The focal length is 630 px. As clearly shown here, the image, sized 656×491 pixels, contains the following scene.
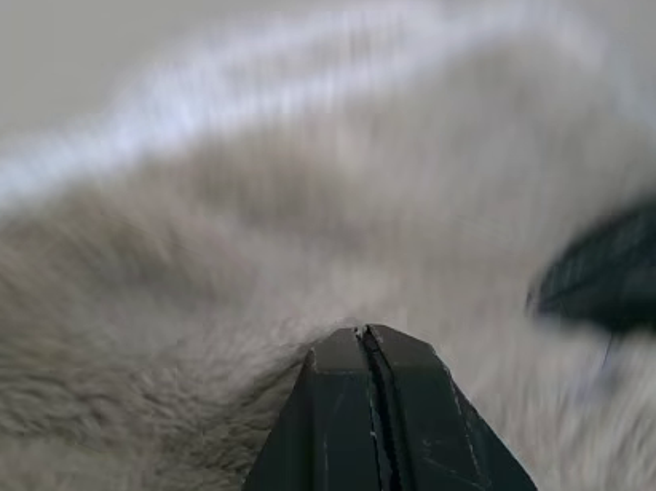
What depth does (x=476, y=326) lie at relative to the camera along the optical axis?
0.110 m

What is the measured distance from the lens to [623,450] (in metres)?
0.094

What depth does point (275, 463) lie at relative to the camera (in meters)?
0.067

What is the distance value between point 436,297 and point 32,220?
6.6cm

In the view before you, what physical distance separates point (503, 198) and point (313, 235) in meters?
0.044

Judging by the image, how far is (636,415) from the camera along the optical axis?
10.0 centimetres

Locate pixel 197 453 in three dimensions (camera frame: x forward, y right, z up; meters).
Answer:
(0.080, -0.017, -0.027)

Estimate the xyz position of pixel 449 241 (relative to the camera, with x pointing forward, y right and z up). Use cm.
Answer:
(12.0, 2.3, 0.1)

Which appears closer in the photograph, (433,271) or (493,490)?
(493,490)

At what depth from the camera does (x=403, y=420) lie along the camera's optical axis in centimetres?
6.7

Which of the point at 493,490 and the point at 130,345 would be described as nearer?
the point at 493,490

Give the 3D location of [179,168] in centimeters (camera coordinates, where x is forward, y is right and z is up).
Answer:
(10.5, -2.5, 1.3)

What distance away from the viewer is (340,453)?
0.209 feet

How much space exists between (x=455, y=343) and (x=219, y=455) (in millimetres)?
45

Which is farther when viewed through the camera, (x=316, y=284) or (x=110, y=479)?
(x=316, y=284)

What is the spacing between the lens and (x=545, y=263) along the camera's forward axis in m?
0.123

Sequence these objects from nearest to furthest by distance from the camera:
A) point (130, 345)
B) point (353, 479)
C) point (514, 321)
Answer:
point (353, 479), point (130, 345), point (514, 321)

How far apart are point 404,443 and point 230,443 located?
2.7cm

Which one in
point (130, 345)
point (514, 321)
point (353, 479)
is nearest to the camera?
point (353, 479)

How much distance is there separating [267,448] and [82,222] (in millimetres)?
45

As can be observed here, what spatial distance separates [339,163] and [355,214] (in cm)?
1.1

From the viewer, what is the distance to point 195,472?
7.8 centimetres

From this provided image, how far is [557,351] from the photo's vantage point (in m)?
0.107
